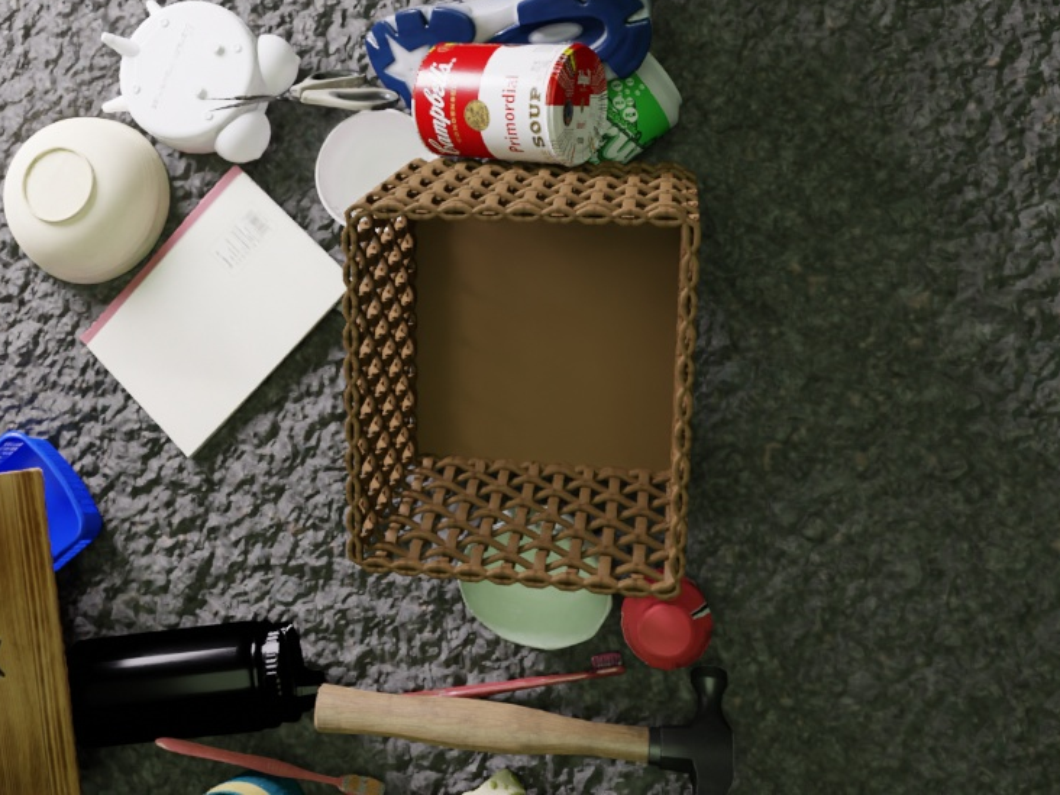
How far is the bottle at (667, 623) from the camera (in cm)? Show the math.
Edge pixels: (626, 642), (711, 613)
Real span parallel to the image plane ~ 6.4 cm
Span in pixels = sqrt((711 - 626)**2 + (642 - 613)**2) = 90 px
Focal length ~ 1330 px
Distance = focal length * real span / span in pixels = 1330 * 6.4 / 90 = 94.6 cm
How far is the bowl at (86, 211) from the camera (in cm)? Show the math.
Edge pixels: (2, 200), (170, 200)
Real span parallel to the image plane ~ 14.6 cm
Span in pixels = 170 - 2 = 168 px
Distance = focal length * real span / span in pixels = 1330 * 14.6 / 168 = 115.6 cm
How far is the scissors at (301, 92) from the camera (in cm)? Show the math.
Edge pixels: (198, 94), (397, 94)
Real span parallel to the image plane ~ 16.3 cm
Span in pixels = 397 - 198 = 199 px
Distance = focal length * real span / span in pixels = 1330 * 16.3 / 199 = 108.9 cm
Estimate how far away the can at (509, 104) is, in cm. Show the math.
Edge pixels: (413, 104), (606, 104)
Real span parallel to the image plane ~ 14.2 cm
Span in pixels = 606 - 413 = 193 px
Distance = focal length * real span / span in pixels = 1330 * 14.2 / 193 = 97.9 cm
